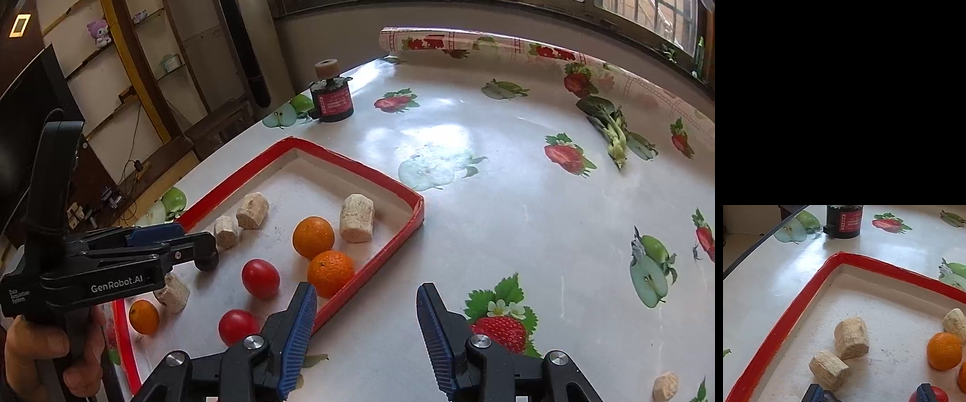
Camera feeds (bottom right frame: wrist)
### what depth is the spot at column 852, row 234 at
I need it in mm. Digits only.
335

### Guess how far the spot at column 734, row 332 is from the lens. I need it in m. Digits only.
0.204

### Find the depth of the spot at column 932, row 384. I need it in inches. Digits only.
6.8

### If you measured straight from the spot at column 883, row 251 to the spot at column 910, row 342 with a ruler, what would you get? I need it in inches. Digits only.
6.4

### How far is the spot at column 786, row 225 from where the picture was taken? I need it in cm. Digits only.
31.5

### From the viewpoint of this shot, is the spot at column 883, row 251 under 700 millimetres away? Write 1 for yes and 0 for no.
1

